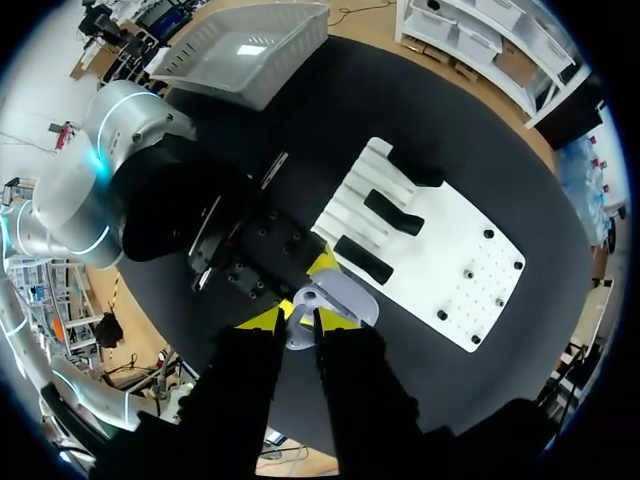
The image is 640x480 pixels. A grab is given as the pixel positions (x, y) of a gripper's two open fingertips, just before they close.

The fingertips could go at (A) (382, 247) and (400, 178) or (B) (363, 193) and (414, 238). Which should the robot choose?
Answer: B

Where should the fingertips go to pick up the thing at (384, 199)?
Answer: [[380, 230], [399, 199]]

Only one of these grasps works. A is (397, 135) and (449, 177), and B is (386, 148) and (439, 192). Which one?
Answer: B

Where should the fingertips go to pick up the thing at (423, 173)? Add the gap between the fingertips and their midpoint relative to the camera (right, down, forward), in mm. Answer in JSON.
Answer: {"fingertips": [[403, 187], [418, 158]], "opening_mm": 44, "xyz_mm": [122, -71, 219]}

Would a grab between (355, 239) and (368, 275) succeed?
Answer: No

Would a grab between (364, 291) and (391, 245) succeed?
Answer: Yes

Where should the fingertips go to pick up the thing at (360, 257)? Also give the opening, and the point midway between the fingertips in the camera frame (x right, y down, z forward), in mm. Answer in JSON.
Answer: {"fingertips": [[351, 273], [372, 242]], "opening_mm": 43, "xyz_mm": [61, 27, 229]}

